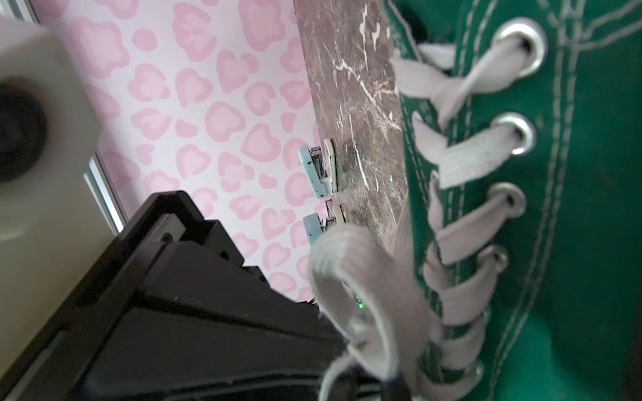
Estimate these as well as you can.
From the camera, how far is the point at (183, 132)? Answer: About 68.3 cm from the camera.
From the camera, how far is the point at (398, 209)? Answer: About 27.4 cm from the camera.
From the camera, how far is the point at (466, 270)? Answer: About 8.6 cm from the camera.
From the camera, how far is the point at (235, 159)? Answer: About 71.4 cm from the camera.
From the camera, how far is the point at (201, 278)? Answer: About 11.5 cm from the camera.
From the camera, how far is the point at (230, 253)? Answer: About 16.7 cm from the camera.
